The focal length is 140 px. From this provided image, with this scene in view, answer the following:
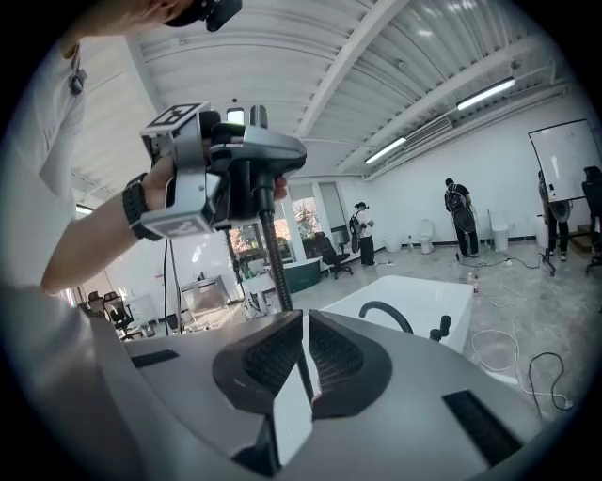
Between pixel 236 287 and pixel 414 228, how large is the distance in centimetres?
495.9

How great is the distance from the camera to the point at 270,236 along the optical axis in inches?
5.86

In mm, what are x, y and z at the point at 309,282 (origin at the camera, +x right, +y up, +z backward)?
(114, -865, -3002)

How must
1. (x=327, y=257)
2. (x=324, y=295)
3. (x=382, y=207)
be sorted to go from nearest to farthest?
(x=324, y=295), (x=327, y=257), (x=382, y=207)

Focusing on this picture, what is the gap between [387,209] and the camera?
165.81 inches

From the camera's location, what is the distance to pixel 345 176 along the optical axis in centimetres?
423.4

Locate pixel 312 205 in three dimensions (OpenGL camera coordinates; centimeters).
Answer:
(22.5, 103.8, -387.5)

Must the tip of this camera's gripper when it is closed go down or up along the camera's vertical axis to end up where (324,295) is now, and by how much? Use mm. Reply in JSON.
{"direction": "down", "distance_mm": 902}

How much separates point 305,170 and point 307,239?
1838 mm

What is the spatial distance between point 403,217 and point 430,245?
1267mm

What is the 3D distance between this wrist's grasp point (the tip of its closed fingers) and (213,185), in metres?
0.130

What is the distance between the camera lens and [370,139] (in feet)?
8.273

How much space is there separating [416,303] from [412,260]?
7.896 ft

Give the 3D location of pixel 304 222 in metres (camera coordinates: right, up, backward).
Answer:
(-0.010, 0.546, -3.786)

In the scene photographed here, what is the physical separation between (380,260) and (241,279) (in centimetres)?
349.2

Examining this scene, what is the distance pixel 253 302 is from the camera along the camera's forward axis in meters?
2.123

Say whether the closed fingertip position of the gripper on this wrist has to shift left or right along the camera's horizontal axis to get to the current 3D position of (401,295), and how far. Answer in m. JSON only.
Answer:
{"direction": "right", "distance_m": 0.801}

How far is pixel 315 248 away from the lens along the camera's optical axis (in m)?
3.865

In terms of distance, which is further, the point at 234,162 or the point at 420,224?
the point at 420,224

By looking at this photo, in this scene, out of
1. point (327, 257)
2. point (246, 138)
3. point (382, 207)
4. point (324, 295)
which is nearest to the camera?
point (246, 138)

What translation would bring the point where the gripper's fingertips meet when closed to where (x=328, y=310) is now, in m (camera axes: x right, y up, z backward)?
(0.178, -0.432, -0.838)

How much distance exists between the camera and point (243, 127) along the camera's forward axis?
0.113 metres

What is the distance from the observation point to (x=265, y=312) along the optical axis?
7.183 ft

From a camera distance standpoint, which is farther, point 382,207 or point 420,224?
point 382,207

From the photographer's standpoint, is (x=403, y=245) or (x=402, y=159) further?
(x=403, y=245)

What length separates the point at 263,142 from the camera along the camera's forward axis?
12.1cm

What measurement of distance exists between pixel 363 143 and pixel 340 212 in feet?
6.696
